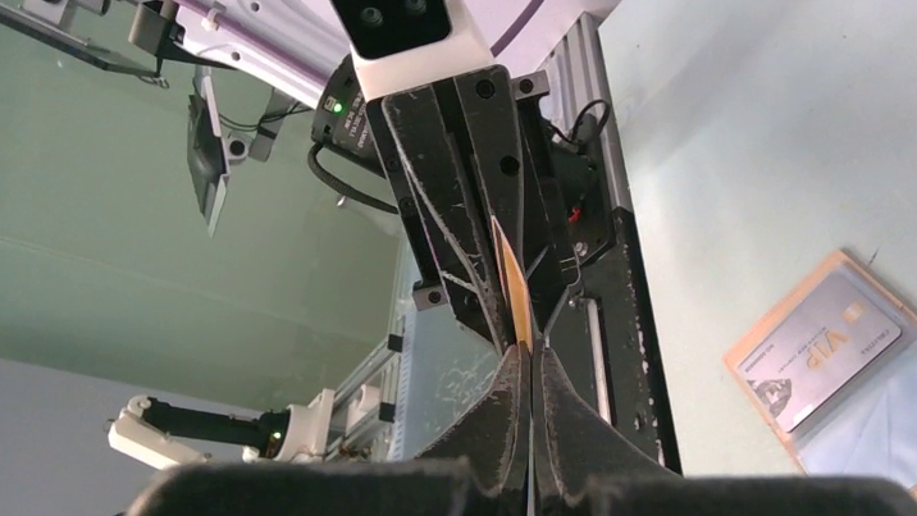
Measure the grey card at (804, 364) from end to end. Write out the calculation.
True size ≈ 8.6 cm
Edges: (764, 405), (869, 300)
Size in the image = sqrt((869 - 764)^2 + (405 - 300)^2) = 148 px
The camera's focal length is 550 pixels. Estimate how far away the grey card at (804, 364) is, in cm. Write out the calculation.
Depth = focal length * true size / size in the image = 550 * 8.6 / 148 = 32.0 cm
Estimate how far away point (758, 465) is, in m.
0.341
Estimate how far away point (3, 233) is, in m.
1.421
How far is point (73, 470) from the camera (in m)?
1.653
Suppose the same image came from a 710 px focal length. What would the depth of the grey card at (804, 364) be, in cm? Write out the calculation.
Depth = focal length * true size / size in the image = 710 * 8.6 / 148 = 41.3 cm
